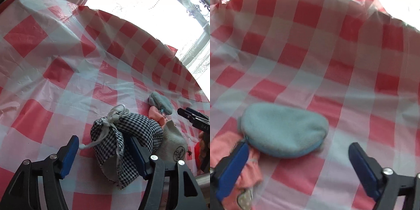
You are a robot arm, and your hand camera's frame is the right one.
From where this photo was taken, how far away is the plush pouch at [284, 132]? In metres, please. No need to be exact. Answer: 0.16 metres
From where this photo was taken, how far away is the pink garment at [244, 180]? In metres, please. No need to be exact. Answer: 0.12 metres
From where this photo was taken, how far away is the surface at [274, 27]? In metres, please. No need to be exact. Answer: 0.28 metres
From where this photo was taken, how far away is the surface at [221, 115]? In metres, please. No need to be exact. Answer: 0.19 metres
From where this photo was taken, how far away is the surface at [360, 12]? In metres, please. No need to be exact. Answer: 0.22 metres
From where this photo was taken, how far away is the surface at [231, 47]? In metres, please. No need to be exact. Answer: 0.28 metres
